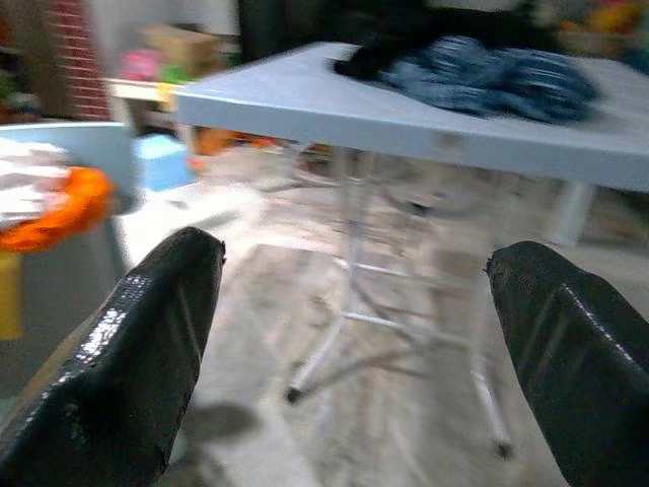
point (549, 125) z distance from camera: 0.533 meters
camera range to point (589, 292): 0.072 meters
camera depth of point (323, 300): 1.304 meters
